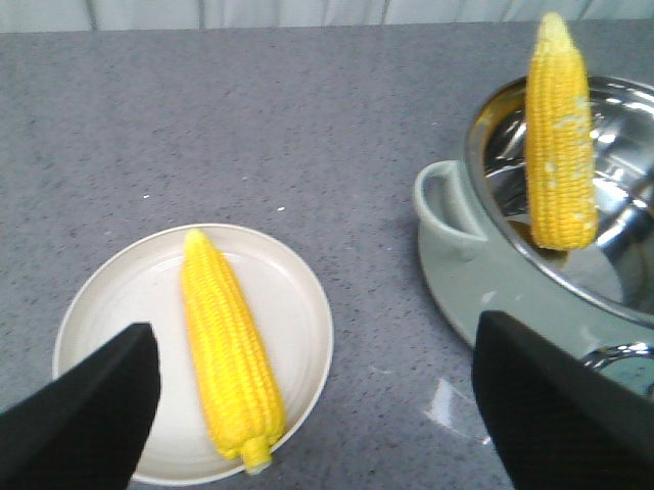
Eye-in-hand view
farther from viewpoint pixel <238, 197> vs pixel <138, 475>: pixel <238, 197>
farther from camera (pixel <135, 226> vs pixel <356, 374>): pixel <135, 226>
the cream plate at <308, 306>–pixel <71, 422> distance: 32.4 cm
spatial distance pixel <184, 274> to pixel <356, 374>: 15.0 cm
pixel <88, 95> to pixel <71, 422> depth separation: 45.6 cm
